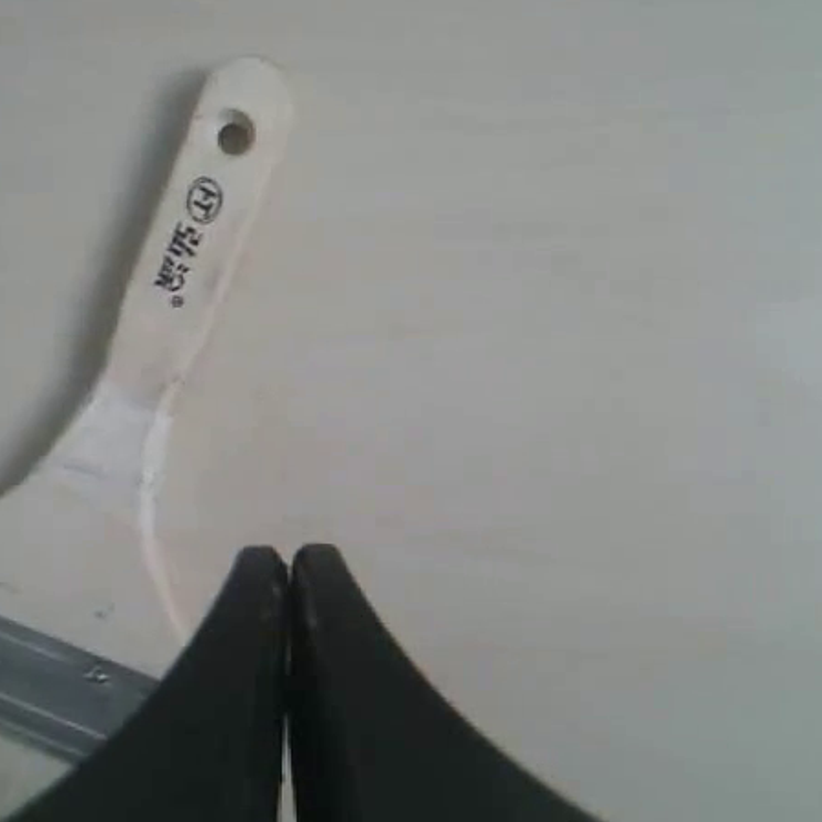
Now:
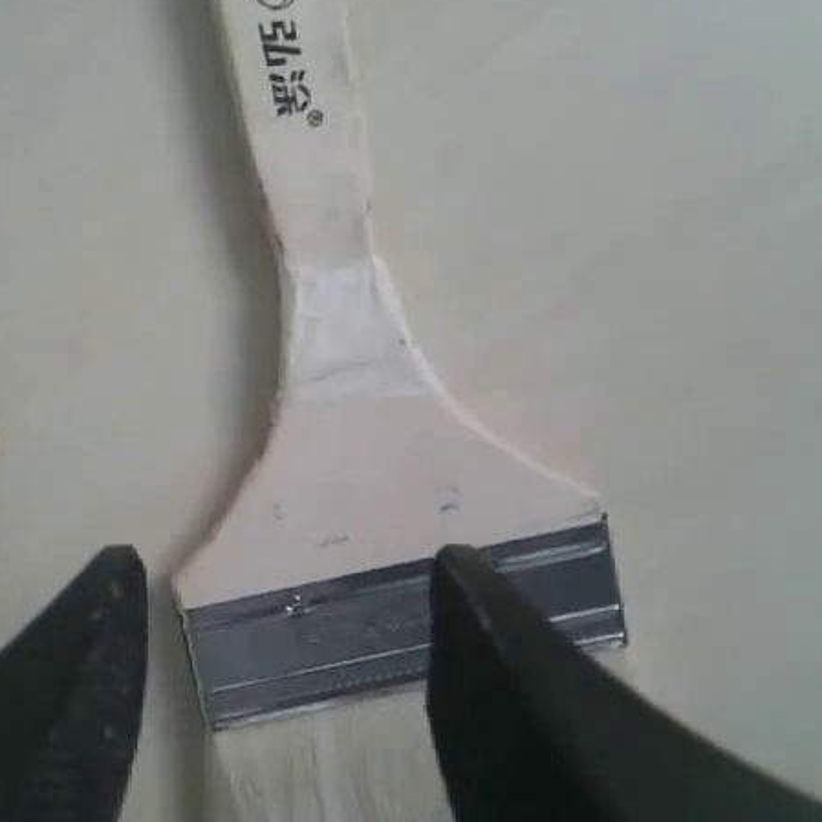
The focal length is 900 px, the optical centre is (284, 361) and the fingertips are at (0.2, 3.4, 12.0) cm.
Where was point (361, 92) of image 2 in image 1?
[217, 305]
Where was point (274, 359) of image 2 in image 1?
[58, 439]
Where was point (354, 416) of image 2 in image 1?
[76, 510]
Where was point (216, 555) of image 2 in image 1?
out of view
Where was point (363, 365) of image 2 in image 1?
[105, 479]
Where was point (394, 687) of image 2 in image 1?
out of view
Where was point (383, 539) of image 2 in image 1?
[41, 607]
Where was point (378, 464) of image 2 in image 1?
[72, 553]
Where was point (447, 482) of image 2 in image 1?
[109, 598]
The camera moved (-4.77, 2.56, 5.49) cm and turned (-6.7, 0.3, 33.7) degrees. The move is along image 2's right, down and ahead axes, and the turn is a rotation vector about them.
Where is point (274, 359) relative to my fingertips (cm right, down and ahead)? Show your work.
Match in image 1: (58, 439)
Lens distortion: small
With the camera's turn undone = (58, 439) rotated by (6.7, -0.3, -33.7) degrees = (106, 452)
Shift in x = 106 - 274 = -168 px
Pixels from centre = 106 - 284 = -178 px
Depth = (focal length × move right - pixels from centre × move ahead) / shift = (900 × (-4.77) - (-178) × 5.49) / (-168) = (-4293 - (-977.22)) / (-168) = -3315.78 / (-168) = 19.7 cm
Right of the camera = (x - centre x) × depth / focal length = (274 - 284) × 19.7 / 900 = -0.2 cm
Down from the camera = (y - centre y) × depth / focal length = (359 - 361) × 19.7 / 900 = 0.0 cm
Offset = (right, down, depth) - fingertips = (-0.2, 0.0, 19.7) - (0.2, 3.4, 12.0) = (-0.4, -3.4, 7.7) cm
Between the fingers? no
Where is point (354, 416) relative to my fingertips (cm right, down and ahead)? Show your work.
Match in image 1: (76, 510)
Lens distortion: small
With the camera's turn undone = (76, 510) rotated by (6.7, -0.3, -33.7) degrees = (161, 499)
Shift in x = 161 - 354 = -193 px
Pixels from centre = 161 - 284 = -123 px
Depth = (focal length × move right - pixels from centre × move ahead) / shift = (900 × (-4.77) - (-123) × 5.49) / (-193) = (-4293 - (-675.27)) / (-193) = -3617.73 / (-193) = 18.7 cm
Right of the camera = (x - centre x) × depth / focal length = (354 - 284) × 18.7 / 900 = 1.5 cm
Down from the camera = (y - centre y) × depth / focal length = (416 - 361) × 18.7 / 900 = 1.1 cm
Offset = (right, down, depth) - fingertips = (1.5, 1.1, 18.7) - (0.2, 3.4, 12.0) = (1.3, -2.3, 6.7) cm
Between the fingers? no
